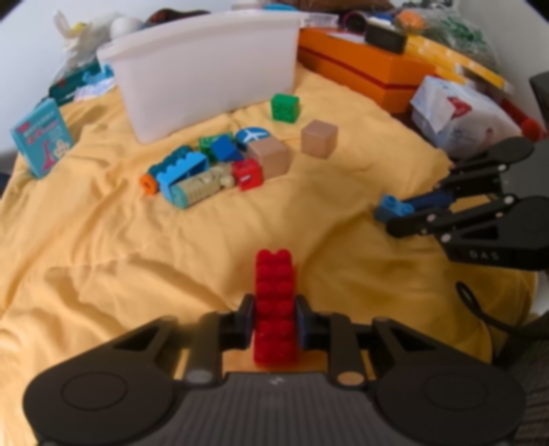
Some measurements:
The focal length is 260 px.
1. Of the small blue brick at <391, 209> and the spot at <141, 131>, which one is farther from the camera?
the spot at <141, 131>
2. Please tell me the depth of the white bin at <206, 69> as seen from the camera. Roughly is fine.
9 in
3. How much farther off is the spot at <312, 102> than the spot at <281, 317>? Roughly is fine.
7 in
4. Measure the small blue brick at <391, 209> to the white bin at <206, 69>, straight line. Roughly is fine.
10 in
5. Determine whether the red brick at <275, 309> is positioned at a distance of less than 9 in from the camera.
yes
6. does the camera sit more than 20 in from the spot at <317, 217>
no
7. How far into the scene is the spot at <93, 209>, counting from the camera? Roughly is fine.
8 in
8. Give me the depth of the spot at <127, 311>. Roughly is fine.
6 in
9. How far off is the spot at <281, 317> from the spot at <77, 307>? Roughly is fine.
6 in
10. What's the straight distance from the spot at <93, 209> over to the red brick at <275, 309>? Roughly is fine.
8 in
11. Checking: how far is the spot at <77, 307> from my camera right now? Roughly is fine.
6 in
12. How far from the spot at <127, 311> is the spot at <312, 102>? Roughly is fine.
13 in
